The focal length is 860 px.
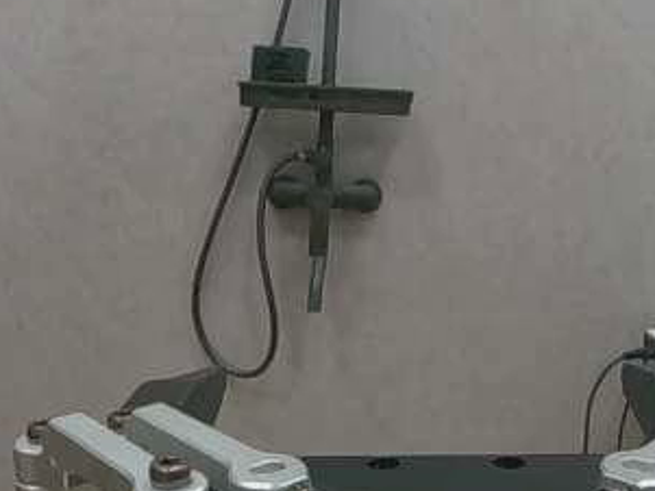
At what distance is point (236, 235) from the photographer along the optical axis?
1481mm

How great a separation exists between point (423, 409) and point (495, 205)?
1.248 ft

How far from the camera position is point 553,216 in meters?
1.446

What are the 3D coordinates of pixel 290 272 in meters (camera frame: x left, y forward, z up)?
(0.061, 1.488, -0.045)

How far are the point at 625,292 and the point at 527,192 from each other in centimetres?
24.6

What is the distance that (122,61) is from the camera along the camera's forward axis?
1.442m

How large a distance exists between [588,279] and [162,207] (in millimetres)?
742

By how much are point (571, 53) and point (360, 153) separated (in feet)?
1.289

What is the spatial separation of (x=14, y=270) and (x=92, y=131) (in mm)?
278

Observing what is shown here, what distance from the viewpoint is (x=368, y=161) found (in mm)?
1449

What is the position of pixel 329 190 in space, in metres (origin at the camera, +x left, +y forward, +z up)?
(-0.005, 1.370, 0.090)

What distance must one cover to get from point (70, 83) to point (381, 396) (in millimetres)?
755

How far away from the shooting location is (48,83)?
1.455 m

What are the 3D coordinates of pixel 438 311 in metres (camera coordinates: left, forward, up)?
(-0.194, 1.485, -0.114)

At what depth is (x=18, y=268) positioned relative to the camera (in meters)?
1.511

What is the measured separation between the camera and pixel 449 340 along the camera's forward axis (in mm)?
1493

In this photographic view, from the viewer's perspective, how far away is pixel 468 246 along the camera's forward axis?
1.464 metres

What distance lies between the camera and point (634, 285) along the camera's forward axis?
4.784ft
